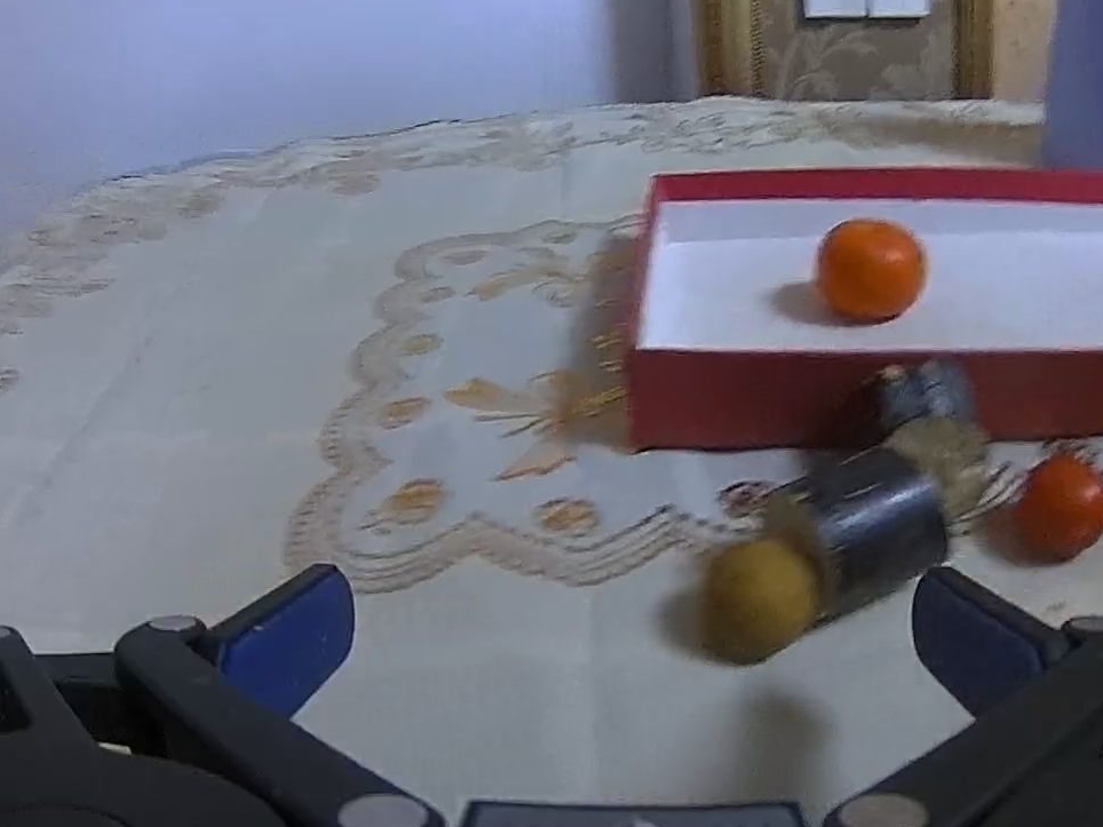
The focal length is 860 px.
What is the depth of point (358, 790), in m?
0.064
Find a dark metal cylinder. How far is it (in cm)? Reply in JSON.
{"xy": [875, 529], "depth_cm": 18.4}
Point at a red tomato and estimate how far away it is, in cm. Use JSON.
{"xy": [1064, 506], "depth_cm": 19.8}
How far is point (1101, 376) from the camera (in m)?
0.235
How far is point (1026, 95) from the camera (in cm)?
108.7
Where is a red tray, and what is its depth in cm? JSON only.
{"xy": [1024, 391], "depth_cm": 24.0}
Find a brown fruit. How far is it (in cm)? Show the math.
Pixel: (761, 597)
Edges: (697, 607), (821, 592)
Apparent span = √((821 - 697)² + (607 - 592)²) = 125 px
Physical span ≈ 2.8 cm
Depth = focal length · physical span / apparent span = 860 · 2.8 / 125 = 19.3 cm
